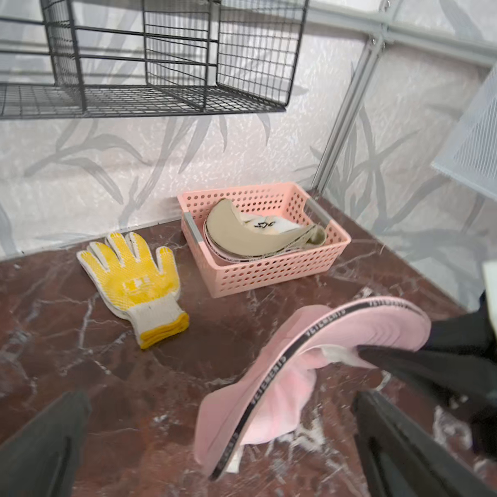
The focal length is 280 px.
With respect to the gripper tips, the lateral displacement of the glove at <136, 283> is 14.0 centimeters left.
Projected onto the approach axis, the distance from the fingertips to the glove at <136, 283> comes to 33.3 centimeters.
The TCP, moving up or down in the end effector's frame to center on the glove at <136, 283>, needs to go 17.8 centimeters down.
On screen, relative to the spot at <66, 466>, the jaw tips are higher.
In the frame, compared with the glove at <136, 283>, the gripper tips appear lower.
